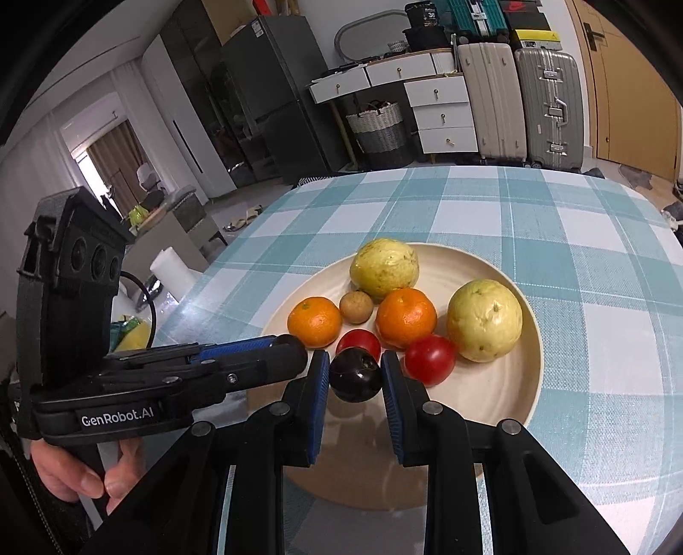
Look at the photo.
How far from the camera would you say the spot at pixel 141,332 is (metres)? Roughly 0.422 metres
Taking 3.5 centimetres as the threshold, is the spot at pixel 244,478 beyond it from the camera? Yes
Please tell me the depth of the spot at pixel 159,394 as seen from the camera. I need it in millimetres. Roughly 70 millimetres
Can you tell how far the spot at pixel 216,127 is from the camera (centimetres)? Roughly 194.3 centimetres
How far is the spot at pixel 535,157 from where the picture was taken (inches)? Roughly 40.7 inches
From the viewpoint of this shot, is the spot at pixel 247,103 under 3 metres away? Yes
